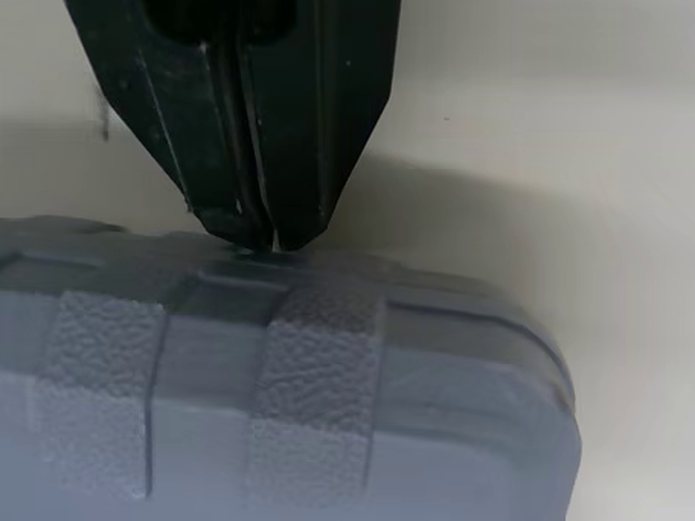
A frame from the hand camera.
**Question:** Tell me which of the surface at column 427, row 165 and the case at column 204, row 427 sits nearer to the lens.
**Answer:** The case at column 204, row 427.

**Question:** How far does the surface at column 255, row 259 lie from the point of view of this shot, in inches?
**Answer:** 3.1 inches.

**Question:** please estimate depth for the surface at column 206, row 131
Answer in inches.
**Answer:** 2.5 inches.

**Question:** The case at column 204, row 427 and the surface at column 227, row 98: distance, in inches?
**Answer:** 1.3 inches.

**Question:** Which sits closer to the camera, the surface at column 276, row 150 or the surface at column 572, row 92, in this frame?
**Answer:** The surface at column 276, row 150.

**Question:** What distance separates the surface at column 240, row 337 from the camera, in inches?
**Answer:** 2.4 inches.

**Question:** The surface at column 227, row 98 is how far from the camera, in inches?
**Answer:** 2.4 inches.

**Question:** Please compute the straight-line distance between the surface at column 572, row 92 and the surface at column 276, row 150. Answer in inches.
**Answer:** 2.1 inches.

